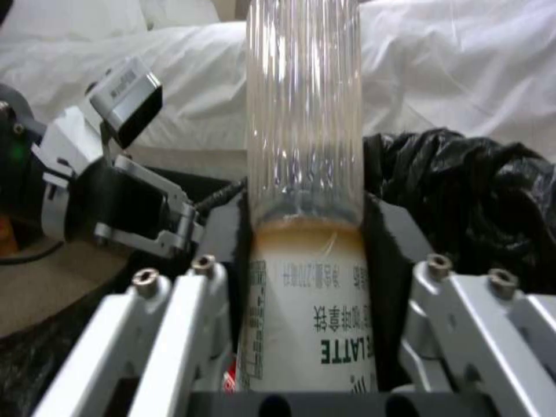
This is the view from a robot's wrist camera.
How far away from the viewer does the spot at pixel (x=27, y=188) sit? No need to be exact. 6 in
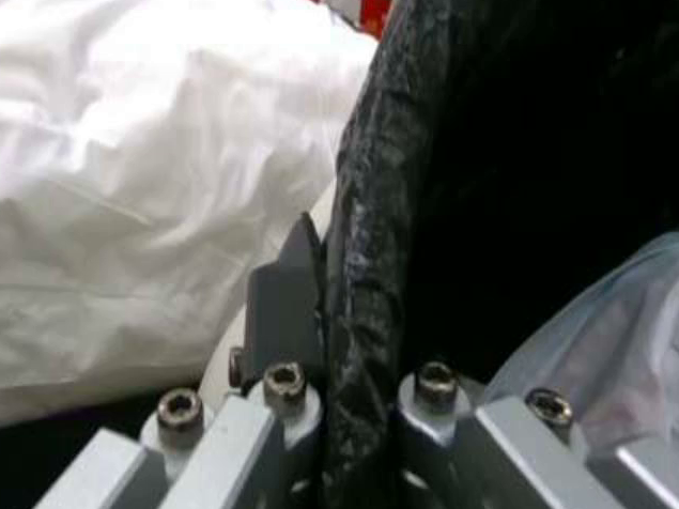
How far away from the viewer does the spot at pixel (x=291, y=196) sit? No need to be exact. 17 in
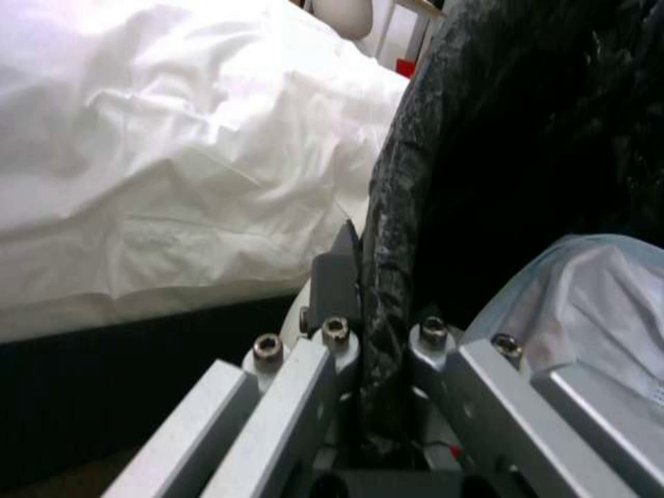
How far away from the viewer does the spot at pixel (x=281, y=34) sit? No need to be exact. 17 in
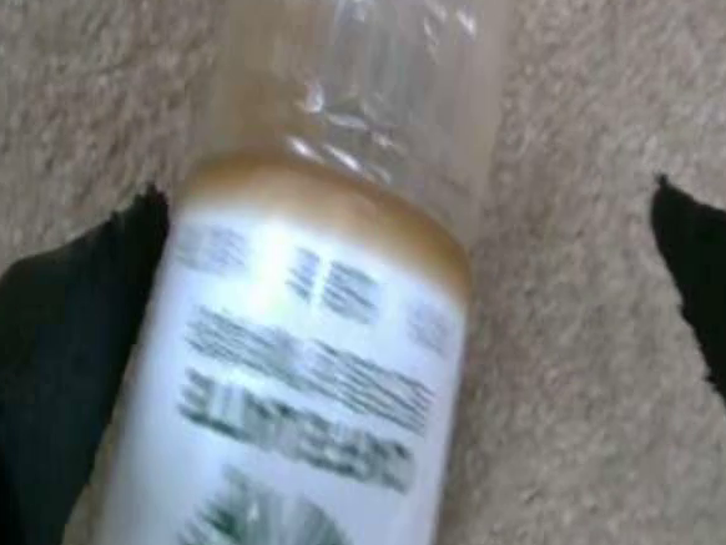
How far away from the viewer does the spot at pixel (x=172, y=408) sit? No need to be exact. 4 in
